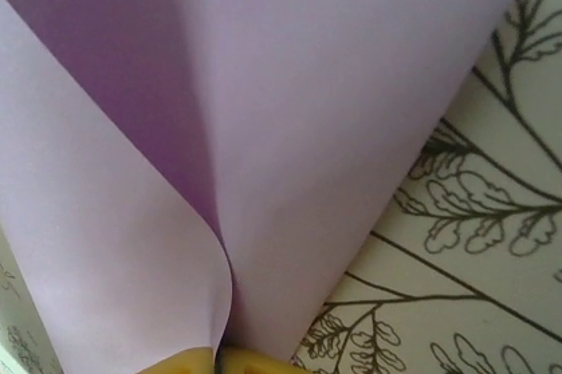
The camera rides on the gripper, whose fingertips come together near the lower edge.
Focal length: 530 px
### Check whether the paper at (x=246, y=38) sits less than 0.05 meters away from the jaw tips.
no

